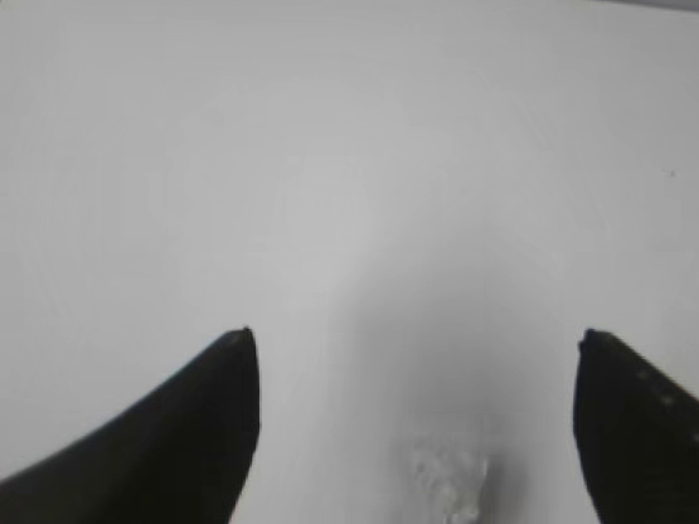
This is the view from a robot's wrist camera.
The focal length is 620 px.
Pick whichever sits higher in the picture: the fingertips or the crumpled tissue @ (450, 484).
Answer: the fingertips
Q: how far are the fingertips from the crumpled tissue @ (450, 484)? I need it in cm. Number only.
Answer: 26.6
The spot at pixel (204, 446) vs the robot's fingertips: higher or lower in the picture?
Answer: lower
